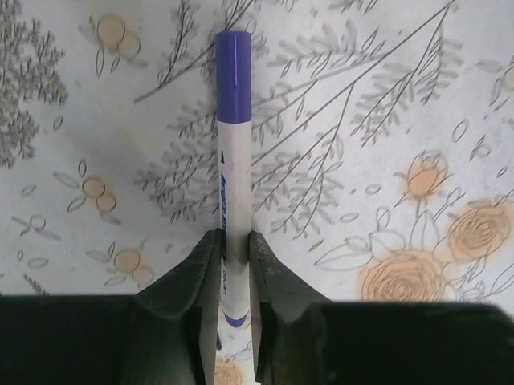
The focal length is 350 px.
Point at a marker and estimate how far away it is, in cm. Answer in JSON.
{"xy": [234, 40], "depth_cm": 11.5}
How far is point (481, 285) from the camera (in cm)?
16.2
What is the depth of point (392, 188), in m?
0.144
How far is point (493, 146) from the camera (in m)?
0.138
